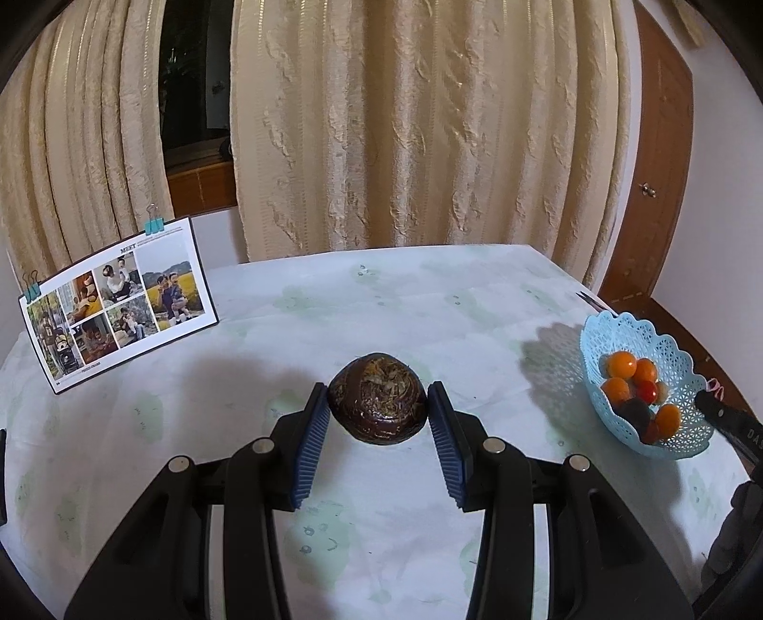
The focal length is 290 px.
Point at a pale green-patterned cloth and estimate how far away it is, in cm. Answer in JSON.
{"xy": [380, 543], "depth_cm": 15.3}
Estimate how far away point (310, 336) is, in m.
0.320
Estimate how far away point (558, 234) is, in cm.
82.3
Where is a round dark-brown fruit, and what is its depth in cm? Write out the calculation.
Pixel: (377, 397)
Endpoints: (345, 366), (414, 434)
Apparent size = √((414 - 345)² + (434 - 366)²) = 97 px
Real size ≈ 3.8 cm
Depth = focal length · real size / apparent size = 290 · 3.8 / 97 = 11.4 cm
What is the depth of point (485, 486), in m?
0.064
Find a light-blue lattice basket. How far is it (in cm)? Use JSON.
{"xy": [605, 334], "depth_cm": 27.9}
